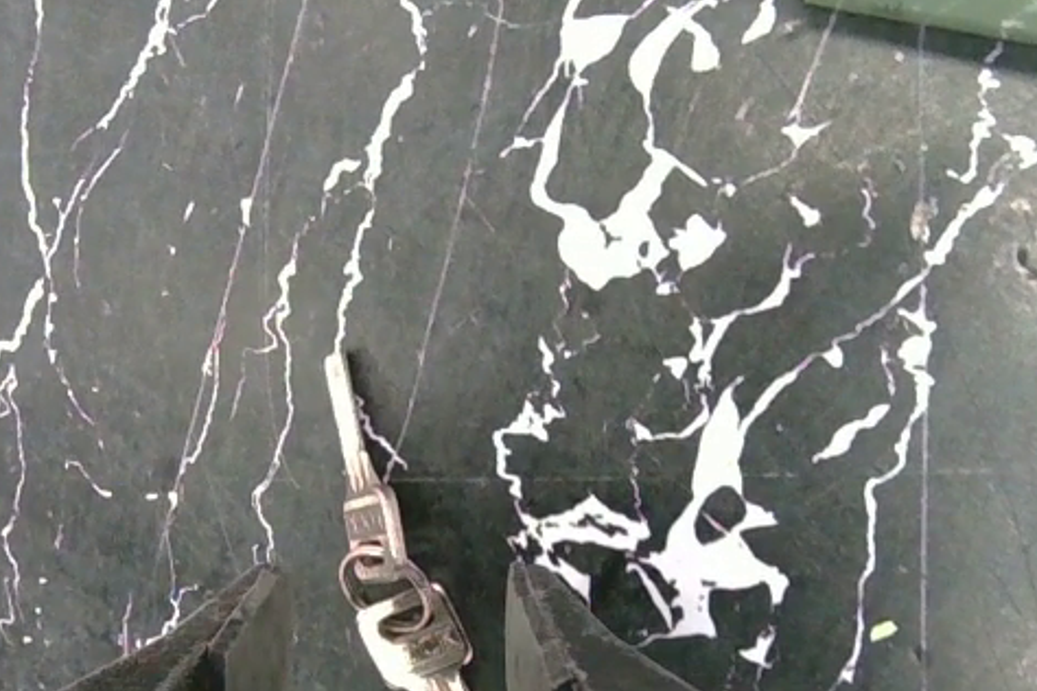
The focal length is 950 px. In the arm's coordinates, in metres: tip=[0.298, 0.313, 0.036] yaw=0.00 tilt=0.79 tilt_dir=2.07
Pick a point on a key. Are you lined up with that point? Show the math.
Key: at (353, 464)
Going straight down, the gripper lands at: (446, 552)
Offset right in the picture ≈ -0.016 m
Offset up in the picture ≈ 0.015 m
Picture right, in the arm's axes = (cos(yaw), sin(yaw)) = (cos(0.00), sin(0.00)) = (1.000, 0.000)
Picture up, in the arm's axes = (-sin(yaw), cos(yaw)) = (0.000, 1.000)
Move = offset right · picture right + offset up · picture up = -0.016 · (1.000, 0.000) + 0.015 · (0.000, 1.000) = (-0.016, 0.015) m
New position = tip + move = (0.298, 0.313) + (-0.016, 0.015) = (0.282, 0.328) m
Length of the move = √((-0.016)² + 0.015²) = 0.022 m
Lined up (within 0.02 m)? 0.022 ≥ 0.02, so no
